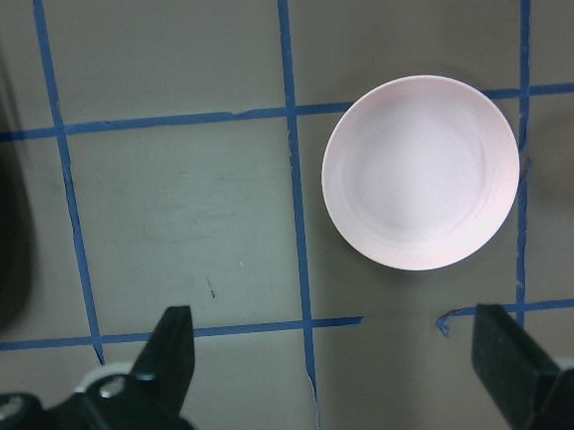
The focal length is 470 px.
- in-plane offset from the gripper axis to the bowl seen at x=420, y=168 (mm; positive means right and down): (108, -7)
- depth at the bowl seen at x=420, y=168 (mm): 488
